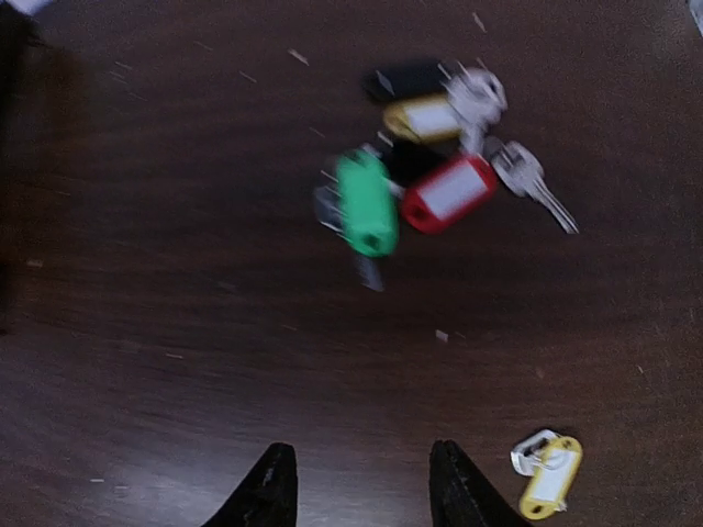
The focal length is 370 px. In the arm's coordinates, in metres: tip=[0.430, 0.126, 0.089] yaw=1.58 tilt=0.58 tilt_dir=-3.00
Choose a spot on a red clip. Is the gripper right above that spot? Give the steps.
Red clip: pixel (462, 183)
Spot straight below the gripper: (376, 399)
Error right in the image ~ 0.049 m
Error up in the image ~ 0.109 m
Image right, in the arm's axes = (cos(yaw), sin(yaw)) = (cos(1.58), sin(1.58)) = (-0.009, 1.000)
Image up, in the arm's axes = (-sin(yaw), cos(yaw)) = (-1.000, -0.009)
Move = error right * image right + error up * image up = 0.049 * (-0.009, 1.000) + 0.109 * (-1.000, -0.009) = (-0.109, 0.048) m
New position = tip + move = (0.430, 0.126) + (-0.109, 0.048) = (0.321, 0.174) m
Length of the move = sqrt((-0.109)**2 + 0.048**2) = 0.119 m
Lined up (within 0.02 m)? 0.119 >= 0.02, so no
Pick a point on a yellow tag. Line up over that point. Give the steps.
Yellow tag: pixel (555, 472)
Spot straight below the gripper: (376, 399)
Error right in the image ~ 0.097 m
Error up in the image ~ -0.049 m
Image right, in the arm's axes = (cos(yaw), sin(yaw)) = (cos(1.58), sin(1.58)) = (-0.009, 1.000)
Image up, in the arm's axes = (-sin(yaw), cos(yaw)) = (-1.000, -0.009)
Move = error right * image right + error up * image up = 0.097 * (-0.009, 1.000) + (-0.049) * (-1.000, -0.009) = (0.048, 0.097) m
New position = tip + move = (0.430, 0.126) + (0.048, 0.097) = (0.478, 0.223) m
Length of the move = sqrt(0.048**2 + 0.097**2) = 0.108 m
Lined up before moving (within 0.02 m)? 0.108 >= 0.02, so no
